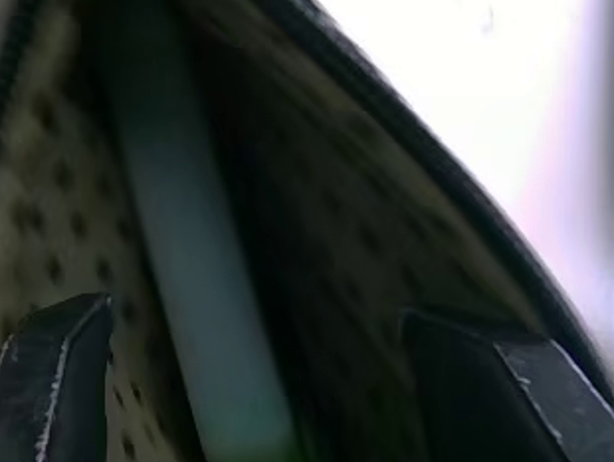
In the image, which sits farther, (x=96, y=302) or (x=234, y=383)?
(x=234, y=383)

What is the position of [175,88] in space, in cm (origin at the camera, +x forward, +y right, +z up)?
(13.1, -2.2, 2.4)

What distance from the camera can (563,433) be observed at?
0.223 ft

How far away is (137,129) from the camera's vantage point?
130mm

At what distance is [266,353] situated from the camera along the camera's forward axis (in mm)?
137

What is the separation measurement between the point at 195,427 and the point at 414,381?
5.1 cm

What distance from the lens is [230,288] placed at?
0.135 meters

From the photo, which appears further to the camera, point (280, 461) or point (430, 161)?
point (280, 461)

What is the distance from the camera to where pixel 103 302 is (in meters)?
0.089

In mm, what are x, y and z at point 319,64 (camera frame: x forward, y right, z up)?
(90, 1, 19)

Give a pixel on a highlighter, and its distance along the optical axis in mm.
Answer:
(228,417), 133 mm

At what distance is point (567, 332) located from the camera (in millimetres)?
91

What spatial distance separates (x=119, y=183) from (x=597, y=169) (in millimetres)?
314

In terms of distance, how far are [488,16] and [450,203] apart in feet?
0.794

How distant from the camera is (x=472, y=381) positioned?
8.1 centimetres

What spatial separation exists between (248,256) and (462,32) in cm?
18.8

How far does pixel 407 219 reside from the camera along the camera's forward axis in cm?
10.4
